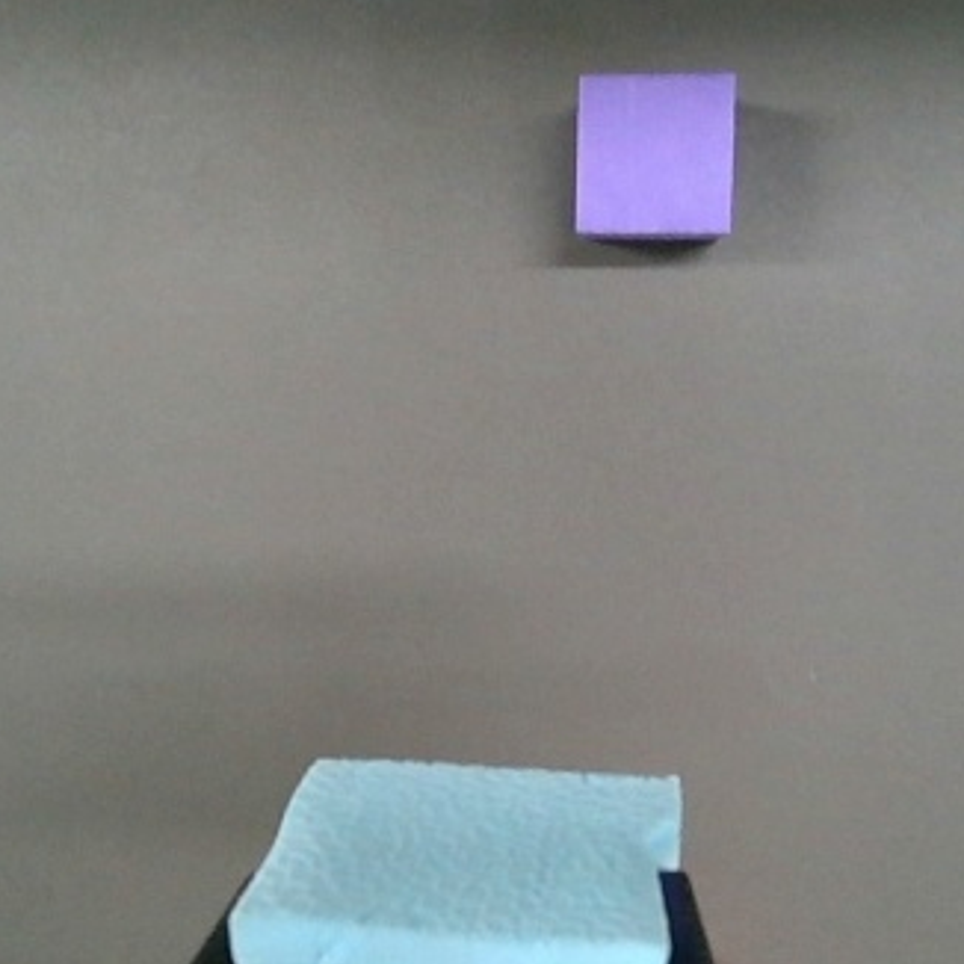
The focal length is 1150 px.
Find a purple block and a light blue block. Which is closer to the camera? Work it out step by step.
Purple block: at (649, 128), depth ≈ 44.1 cm
Light blue block: at (453, 953), depth ≈ 13.1 cm
Comparison: 13.1 < 44.1
Closer: light blue block
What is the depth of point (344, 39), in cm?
50.0
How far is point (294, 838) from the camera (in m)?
0.16
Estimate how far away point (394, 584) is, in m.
0.55
